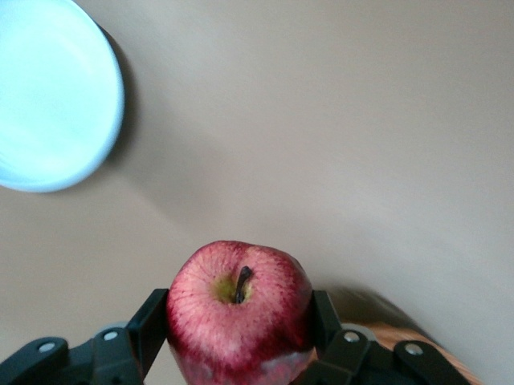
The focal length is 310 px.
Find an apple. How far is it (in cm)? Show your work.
Position in the image: (239, 313)
Endpoints: (166, 312), (311, 312)
Apparent size = 311 - 166 = 145 px
Actual size ≈ 6.2 cm
Distance from the camera = focal length * actual size / apparent size = 310 * 6.2 / 145 = 13.3 cm
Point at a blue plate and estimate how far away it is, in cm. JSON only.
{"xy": [61, 83], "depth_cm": 31.8}
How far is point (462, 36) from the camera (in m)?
0.312
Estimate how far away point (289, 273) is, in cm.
13.8
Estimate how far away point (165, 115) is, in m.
0.329
